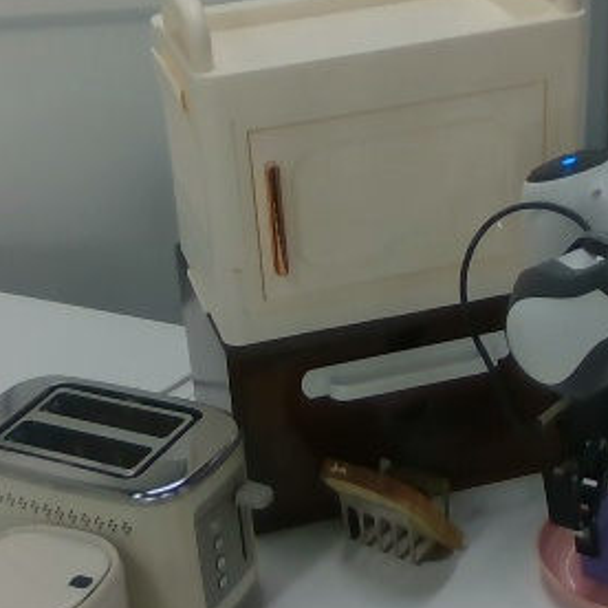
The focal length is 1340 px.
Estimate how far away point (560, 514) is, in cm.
114.9
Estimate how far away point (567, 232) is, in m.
1.02
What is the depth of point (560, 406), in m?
1.12
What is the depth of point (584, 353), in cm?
92.0
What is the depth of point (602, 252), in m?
0.95
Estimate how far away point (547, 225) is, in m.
1.02
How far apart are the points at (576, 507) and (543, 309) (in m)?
0.25
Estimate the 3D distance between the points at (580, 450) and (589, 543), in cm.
9.0
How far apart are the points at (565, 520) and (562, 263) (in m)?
0.28
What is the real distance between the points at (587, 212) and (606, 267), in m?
0.14
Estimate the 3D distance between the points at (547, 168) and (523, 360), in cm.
16.3
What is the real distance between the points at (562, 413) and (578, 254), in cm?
20.3
